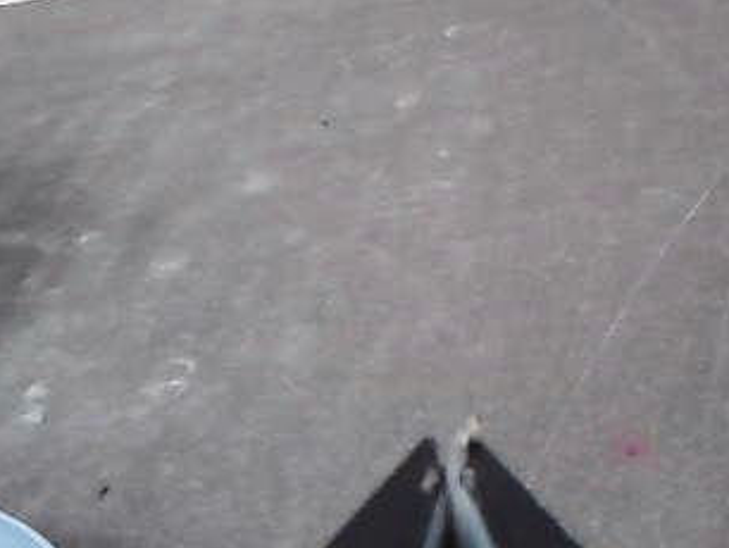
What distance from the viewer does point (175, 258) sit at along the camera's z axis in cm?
44.1

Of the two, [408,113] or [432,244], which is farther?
[408,113]

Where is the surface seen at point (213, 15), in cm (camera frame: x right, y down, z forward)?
(-9.5, -16.3, 68.4)

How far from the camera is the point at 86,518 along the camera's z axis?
0.326 metres

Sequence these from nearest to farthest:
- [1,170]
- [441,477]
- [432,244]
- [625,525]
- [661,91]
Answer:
[441,477] < [625,525] < [432,244] < [661,91] < [1,170]

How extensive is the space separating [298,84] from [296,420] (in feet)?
0.867

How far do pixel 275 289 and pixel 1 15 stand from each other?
1.599 feet

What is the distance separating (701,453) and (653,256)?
3.79 inches

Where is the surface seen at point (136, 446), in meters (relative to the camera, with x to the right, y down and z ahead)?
(-0.071, 0.055, 0.348)

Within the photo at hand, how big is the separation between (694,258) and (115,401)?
20.1 cm

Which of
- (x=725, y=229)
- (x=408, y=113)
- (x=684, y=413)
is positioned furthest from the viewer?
(x=408, y=113)

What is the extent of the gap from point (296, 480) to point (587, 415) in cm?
8.7

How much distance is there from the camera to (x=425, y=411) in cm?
32.7

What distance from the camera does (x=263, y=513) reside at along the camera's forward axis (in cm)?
30.9

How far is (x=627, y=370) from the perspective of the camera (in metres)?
0.317

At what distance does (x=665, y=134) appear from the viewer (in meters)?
0.425

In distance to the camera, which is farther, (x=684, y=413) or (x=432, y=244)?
(x=432, y=244)

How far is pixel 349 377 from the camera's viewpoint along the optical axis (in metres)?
0.349

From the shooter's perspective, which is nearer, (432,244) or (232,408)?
(232,408)

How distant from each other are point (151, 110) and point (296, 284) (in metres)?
0.216

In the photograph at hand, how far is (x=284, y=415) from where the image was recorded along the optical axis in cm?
34.1

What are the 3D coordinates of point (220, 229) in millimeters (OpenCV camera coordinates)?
(-59, -18, 451)

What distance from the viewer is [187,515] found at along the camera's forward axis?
0.316 m
